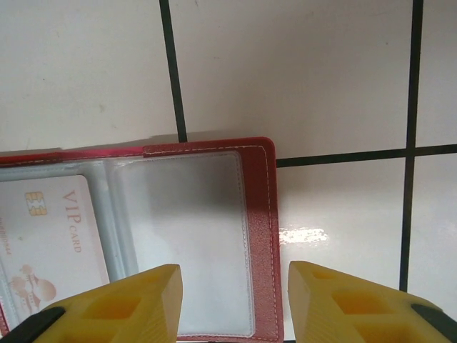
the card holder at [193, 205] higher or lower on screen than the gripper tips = Higher
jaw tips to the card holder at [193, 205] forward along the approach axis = 40 mm
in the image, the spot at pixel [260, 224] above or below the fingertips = Above
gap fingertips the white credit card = 100 mm
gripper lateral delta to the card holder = Left: 18 mm
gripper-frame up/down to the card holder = Up: 3 mm
